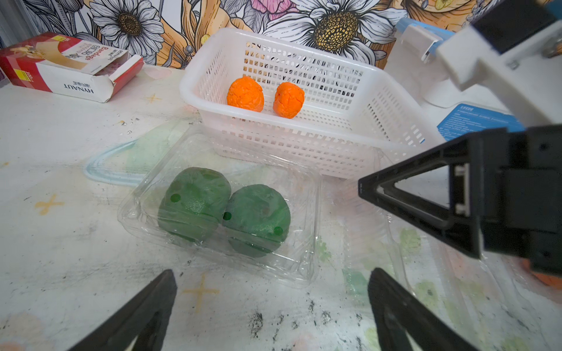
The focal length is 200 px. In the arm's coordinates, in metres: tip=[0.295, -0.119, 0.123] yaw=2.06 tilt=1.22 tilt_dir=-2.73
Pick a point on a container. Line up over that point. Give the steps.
Container: pixel (287, 260)
Where the gripper would land: (248, 319)
Offset right in the image ~ 0.039 m
Offset up in the image ~ 0.053 m
Image right, in the arm's axes = (cos(yaw), sin(yaw)) = (cos(2.06), sin(2.06)) = (-0.470, 0.883)
Image up, in the arm's axes = (-sin(yaw), cos(yaw)) = (-0.883, -0.470)
Move = offset right * image right + offset up * image up = 0.039 * (-0.470, 0.883) + 0.053 * (-0.883, -0.470) = (-0.065, 0.010) m
New position = tip + move = (0.295, -0.119) + (-0.065, 0.010) = (0.230, -0.109) m
Length of the move = sqrt((-0.065)**2 + 0.010**2) = 0.066 m
Lined up before moving (within 0.02 m)? 0.066 >= 0.02, so no
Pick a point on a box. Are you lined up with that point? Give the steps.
Box: pixel (57, 63)
Where the gripper would land: (248, 319)
Offset right in the image ~ -0.322 m
Offset up in the image ~ 0.286 m
Image right, in the arm's axes = (cos(yaw), sin(yaw)) = (cos(2.06), sin(2.06)) = (-0.470, 0.883)
Image up, in the arm's axes = (-sin(yaw), cos(yaw)) = (-0.883, -0.470)
Move = offset right * image right + offset up * image up = -0.322 * (-0.470, 0.883) + 0.286 * (-0.883, -0.470) = (-0.101, -0.419) m
New position = tip + move = (0.295, -0.119) + (-0.101, -0.419) = (0.194, -0.538) m
Length of the move = sqrt((-0.101)**2 + (-0.419)**2) = 0.431 m
Lined up (within 0.02 m)? 0.431 >= 0.02, so no
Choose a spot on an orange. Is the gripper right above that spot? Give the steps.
Orange: pixel (244, 96)
Where the gripper would land: (248, 319)
Offset right in the image ~ -0.037 m
Offset up in the image ~ 0.281 m
Image right, in the arm's axes = (cos(yaw), sin(yaw)) = (cos(2.06), sin(2.06)) = (-0.470, 0.883)
Image up, in the arm's axes = (-sin(yaw), cos(yaw)) = (-0.883, -0.470)
Move = offset right * image right + offset up * image up = -0.037 * (-0.470, 0.883) + 0.281 * (-0.883, -0.470) = (-0.231, -0.165) m
New position = tip + move = (0.295, -0.119) + (-0.231, -0.165) = (0.064, -0.284) m
Length of the move = sqrt((-0.231)**2 + (-0.165)**2) = 0.284 m
Lined up (within 0.02 m)? 0.284 >= 0.02, so no
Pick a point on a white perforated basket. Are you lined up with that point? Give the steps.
White perforated basket: pixel (360, 113)
Where the gripper would land: (248, 319)
Offset right in the image ~ 0.213 m
Offset up in the image ~ 0.355 m
Image right, in the arm's axes = (cos(yaw), sin(yaw)) = (cos(2.06), sin(2.06)) = (-0.470, 0.883)
Image up, in the arm's axes = (-sin(yaw), cos(yaw)) = (-0.883, -0.470)
Move = offset right * image right + offset up * image up = 0.213 * (-0.470, 0.883) + 0.355 * (-0.883, -0.470) = (-0.414, 0.021) m
New position = tip + move = (0.295, -0.119) + (-0.414, 0.021) = (-0.119, -0.098) m
Length of the move = sqrt((-0.414)**2 + 0.021**2) = 0.415 m
Lined up (within 0.02 m)? 0.415 >= 0.02, so no
